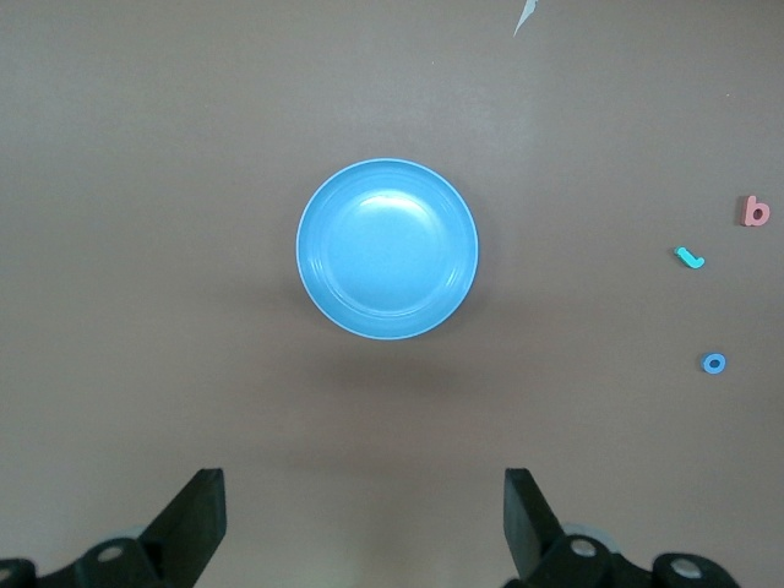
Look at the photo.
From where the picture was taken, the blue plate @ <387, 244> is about 0.531 m away.
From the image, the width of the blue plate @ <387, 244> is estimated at 0.196 m.
